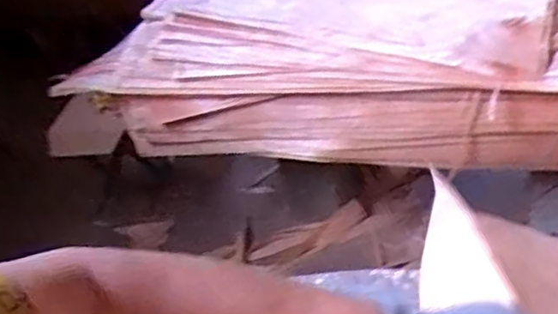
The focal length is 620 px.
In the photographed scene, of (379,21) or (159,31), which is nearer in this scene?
(379,21)

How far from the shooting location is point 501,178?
66.48 inches

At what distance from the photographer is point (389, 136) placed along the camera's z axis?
4.901ft

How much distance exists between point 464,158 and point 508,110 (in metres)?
0.166

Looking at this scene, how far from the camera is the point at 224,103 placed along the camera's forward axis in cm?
155.8

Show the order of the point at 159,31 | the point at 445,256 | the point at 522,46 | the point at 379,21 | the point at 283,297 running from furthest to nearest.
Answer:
the point at 159,31, the point at 379,21, the point at 522,46, the point at 445,256, the point at 283,297

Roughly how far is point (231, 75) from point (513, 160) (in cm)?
70.9

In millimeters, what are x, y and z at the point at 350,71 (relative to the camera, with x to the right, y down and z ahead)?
(167, -197, 1451)

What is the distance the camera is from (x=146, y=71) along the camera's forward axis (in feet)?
5.189

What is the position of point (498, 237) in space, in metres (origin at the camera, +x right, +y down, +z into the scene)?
(0.304, 0.110, 0.823)

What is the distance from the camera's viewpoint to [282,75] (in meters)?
1.497

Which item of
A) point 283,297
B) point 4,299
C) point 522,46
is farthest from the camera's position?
point 522,46

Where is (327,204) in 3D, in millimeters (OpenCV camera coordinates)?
(175, 172, 2228)

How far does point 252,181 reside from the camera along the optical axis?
219.7cm

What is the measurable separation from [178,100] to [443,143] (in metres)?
0.653

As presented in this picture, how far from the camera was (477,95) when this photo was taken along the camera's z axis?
135.2 cm

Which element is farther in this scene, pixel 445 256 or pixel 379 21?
pixel 379 21

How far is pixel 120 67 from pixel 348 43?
23.40 inches

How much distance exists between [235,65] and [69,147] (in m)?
0.721

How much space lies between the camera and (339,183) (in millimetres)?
2116

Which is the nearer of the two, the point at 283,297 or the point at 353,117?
the point at 283,297

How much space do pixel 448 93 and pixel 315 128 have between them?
1.104 feet

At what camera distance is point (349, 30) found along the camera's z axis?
56.99 inches
